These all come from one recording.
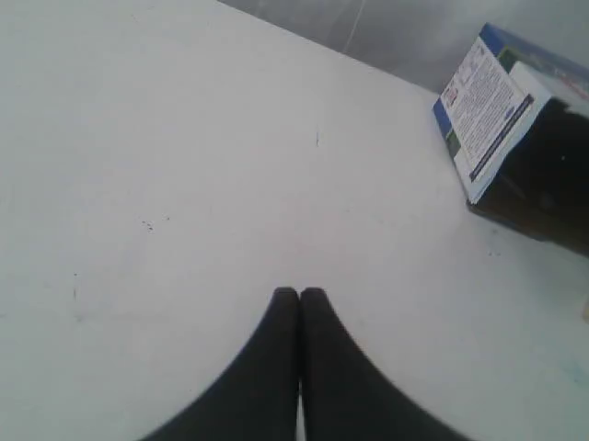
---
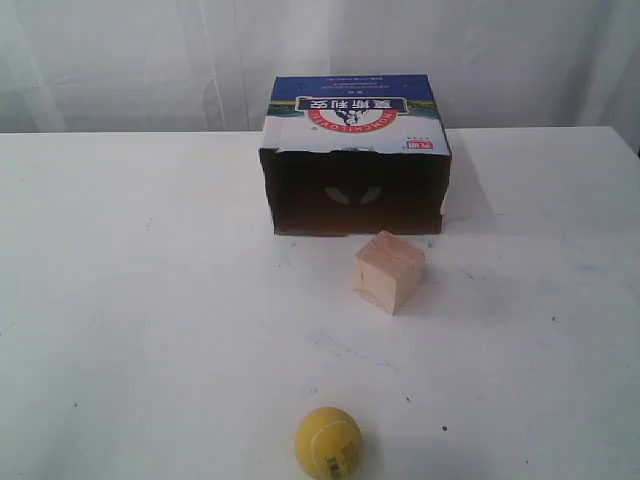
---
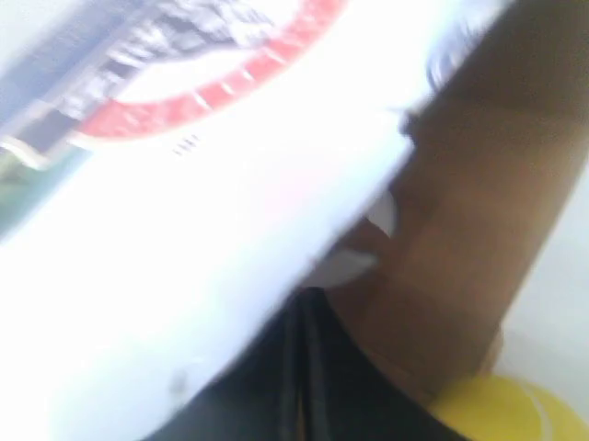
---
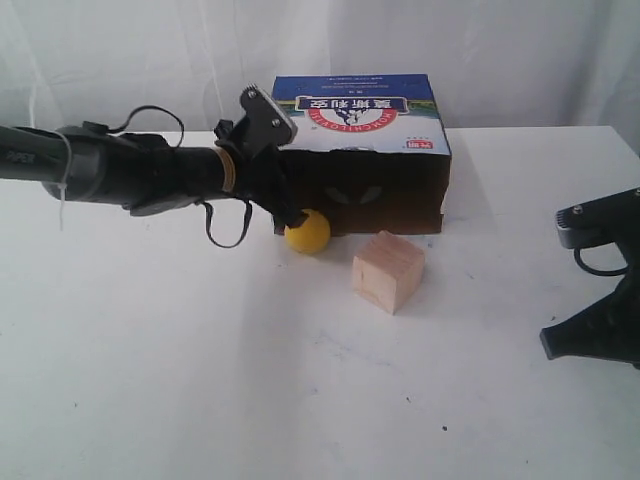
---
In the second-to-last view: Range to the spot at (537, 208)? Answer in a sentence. The z-distance from the camera to the spot at (537, 208) is 233 mm.
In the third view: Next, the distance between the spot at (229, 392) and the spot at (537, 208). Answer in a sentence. Going straight from the spot at (229, 392) to the spot at (537, 208) covers 212 mm.
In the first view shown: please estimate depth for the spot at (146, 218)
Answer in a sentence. Looking through the camera, the spot at (146, 218) is about 308 mm away.
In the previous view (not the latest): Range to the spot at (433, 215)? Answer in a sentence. From where the picture was taken, the spot at (433, 215) is about 250 mm away.
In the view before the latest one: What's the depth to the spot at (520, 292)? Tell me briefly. The scene depth at the spot at (520, 292) is 212 mm.
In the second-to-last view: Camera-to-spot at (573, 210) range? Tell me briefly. The spot at (573, 210) is at a depth of 228 mm.
